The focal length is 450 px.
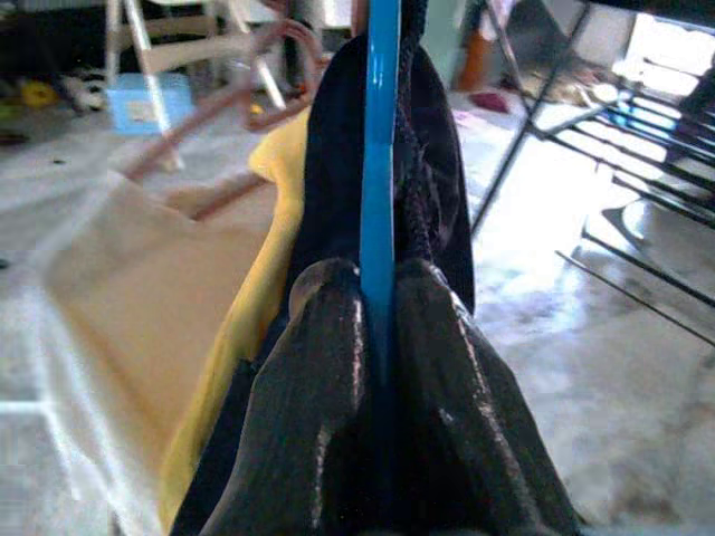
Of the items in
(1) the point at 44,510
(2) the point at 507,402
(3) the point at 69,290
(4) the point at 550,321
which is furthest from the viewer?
(4) the point at 550,321

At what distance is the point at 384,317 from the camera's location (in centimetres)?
7.9

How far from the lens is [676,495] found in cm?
86.1

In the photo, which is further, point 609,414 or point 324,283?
point 609,414

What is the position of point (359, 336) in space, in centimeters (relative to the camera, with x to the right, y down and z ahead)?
(0.0, 1.1, 6.8)

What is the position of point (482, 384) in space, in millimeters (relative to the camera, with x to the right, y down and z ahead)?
(17, 16, 61)

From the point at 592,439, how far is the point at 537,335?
262mm

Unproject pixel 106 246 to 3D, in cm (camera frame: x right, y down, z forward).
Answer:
(-17.4, -1.1, 31.6)

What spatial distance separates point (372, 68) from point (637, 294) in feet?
4.395

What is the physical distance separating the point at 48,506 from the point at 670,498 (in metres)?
1.126

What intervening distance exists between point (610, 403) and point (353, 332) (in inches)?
43.52

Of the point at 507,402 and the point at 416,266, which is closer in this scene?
the point at 507,402

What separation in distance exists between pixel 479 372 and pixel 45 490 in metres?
1.004

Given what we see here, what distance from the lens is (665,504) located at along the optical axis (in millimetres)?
851

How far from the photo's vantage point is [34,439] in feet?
2.803

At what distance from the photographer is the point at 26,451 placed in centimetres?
84.1

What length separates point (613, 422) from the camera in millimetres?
949

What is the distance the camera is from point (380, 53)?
102 mm

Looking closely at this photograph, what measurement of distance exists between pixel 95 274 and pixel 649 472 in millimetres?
1031

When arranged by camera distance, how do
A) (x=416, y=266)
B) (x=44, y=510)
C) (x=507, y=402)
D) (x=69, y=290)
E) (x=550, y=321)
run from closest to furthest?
(x=507, y=402) < (x=416, y=266) < (x=69, y=290) < (x=44, y=510) < (x=550, y=321)

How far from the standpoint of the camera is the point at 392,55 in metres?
0.103

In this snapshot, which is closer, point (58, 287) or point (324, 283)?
point (324, 283)

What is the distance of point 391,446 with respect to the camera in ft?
0.227
